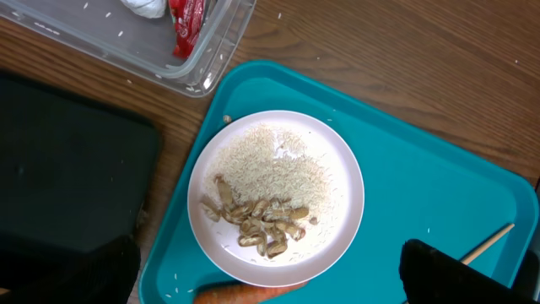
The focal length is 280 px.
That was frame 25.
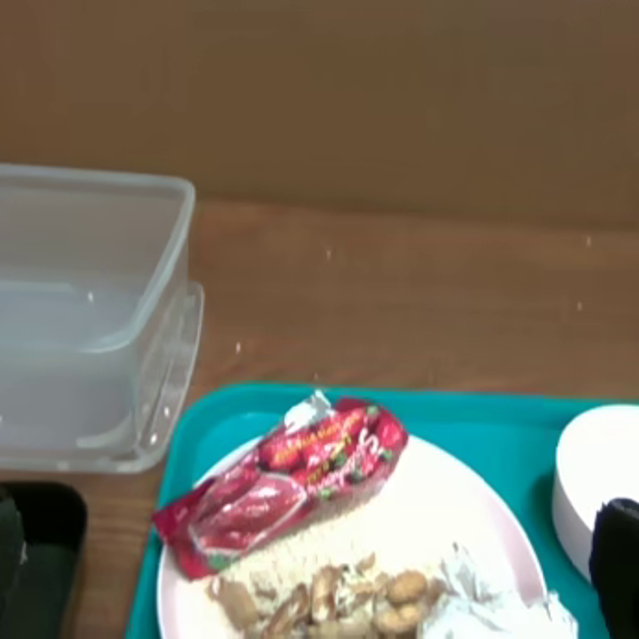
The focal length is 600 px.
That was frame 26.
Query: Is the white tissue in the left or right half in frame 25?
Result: left
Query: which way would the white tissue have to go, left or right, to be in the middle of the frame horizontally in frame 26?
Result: left
